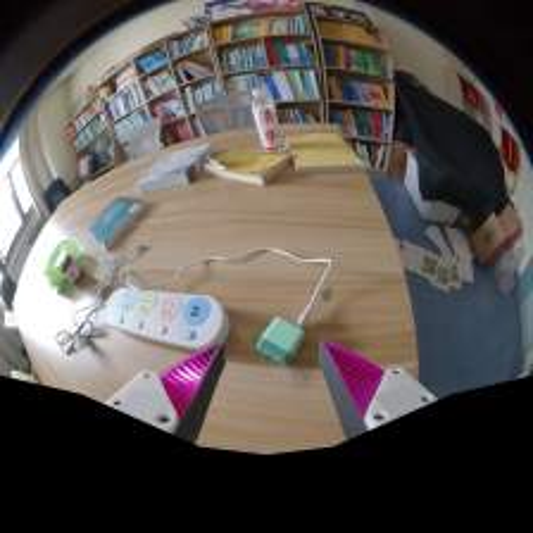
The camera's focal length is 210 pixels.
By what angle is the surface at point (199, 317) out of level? 3°
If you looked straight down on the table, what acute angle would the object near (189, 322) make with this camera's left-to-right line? 7°
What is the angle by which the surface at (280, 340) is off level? 2°
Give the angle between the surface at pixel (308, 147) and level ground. 1°
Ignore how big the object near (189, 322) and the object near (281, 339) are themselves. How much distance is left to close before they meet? 4.2 centimeters
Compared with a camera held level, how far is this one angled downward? 53°
